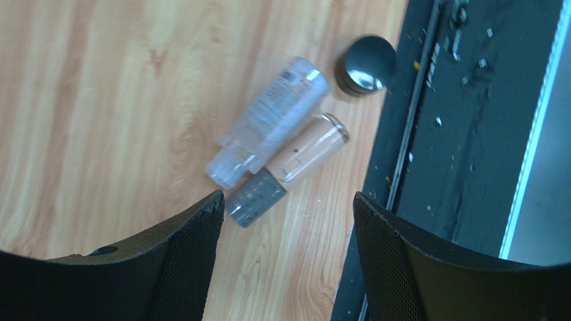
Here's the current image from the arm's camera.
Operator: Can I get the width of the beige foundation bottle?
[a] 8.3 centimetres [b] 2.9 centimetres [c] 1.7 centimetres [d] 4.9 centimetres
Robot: [b] 2.9 centimetres
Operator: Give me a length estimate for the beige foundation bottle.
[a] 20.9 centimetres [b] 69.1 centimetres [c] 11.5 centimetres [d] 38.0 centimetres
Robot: [c] 11.5 centimetres
